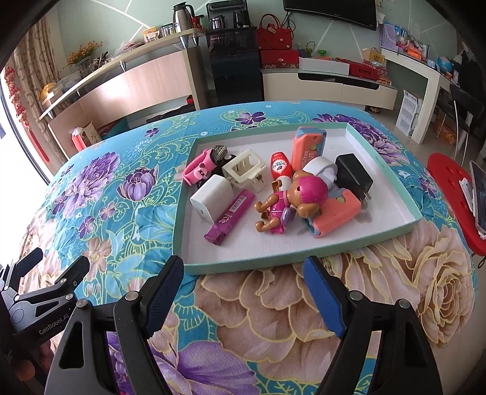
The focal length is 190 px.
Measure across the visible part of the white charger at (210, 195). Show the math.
Real size ≈ 3.8 cm
Opposite edges: (201, 186), (225, 209)
Size in pixels = √((225 − 201)² + (209 − 186)²) = 33 px
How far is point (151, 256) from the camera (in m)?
0.202
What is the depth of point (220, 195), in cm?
20.3
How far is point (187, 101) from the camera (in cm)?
131.4
